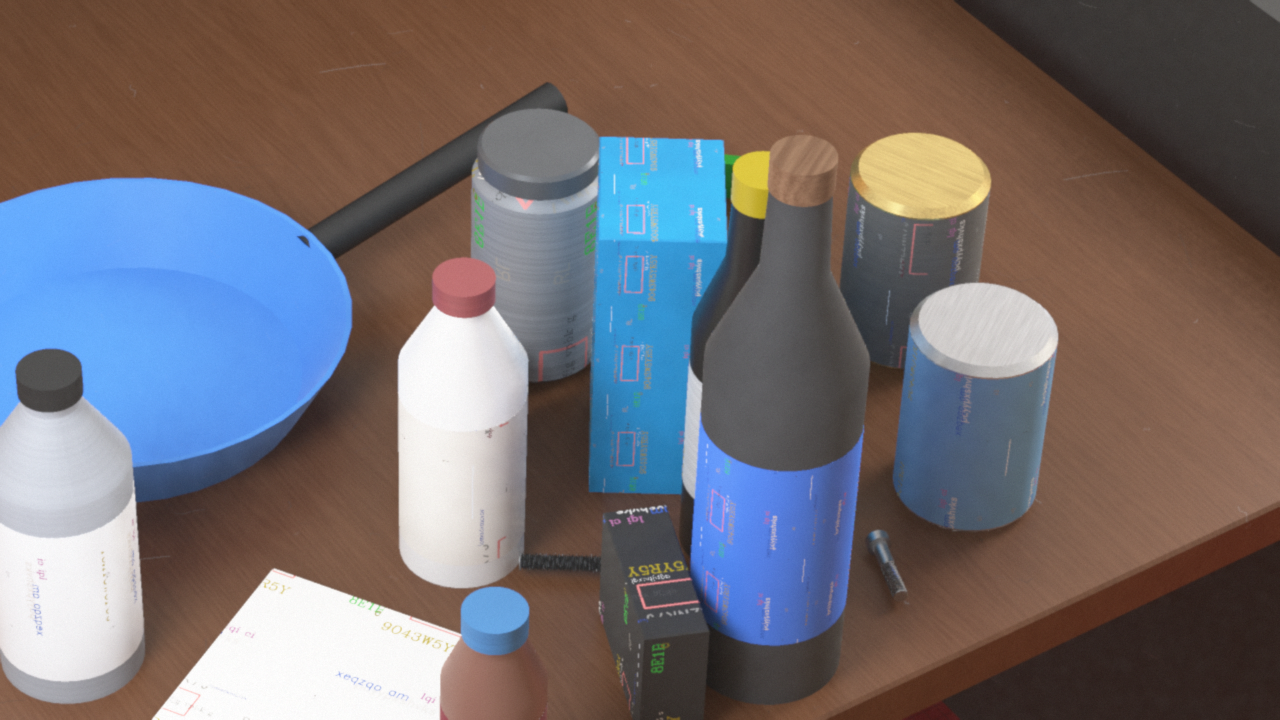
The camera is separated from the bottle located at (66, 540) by 165 cm.
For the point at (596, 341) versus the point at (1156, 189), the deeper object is the point at (1156, 189).
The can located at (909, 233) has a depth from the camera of 187 cm.
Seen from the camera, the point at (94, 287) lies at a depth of 196 cm.
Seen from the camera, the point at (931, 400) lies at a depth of 179 cm.
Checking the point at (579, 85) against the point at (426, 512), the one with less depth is the point at (426, 512).
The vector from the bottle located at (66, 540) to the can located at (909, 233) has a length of 48 cm.
